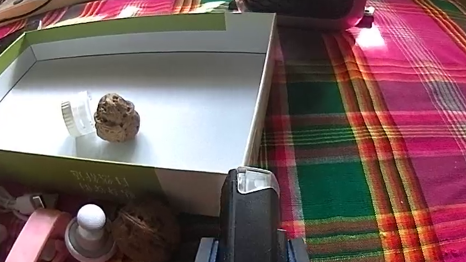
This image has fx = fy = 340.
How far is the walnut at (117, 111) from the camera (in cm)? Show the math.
Physical size ≈ 2.8 cm
Opposite edges: (117, 93), (117, 142)
Apparent size = 142 - 93 = 49 px
Depth = focal length * physical size / apparent size = 340 * 2.8 / 49 = 19.4 cm
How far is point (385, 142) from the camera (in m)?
0.189
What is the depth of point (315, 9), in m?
0.255
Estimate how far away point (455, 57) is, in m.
0.255
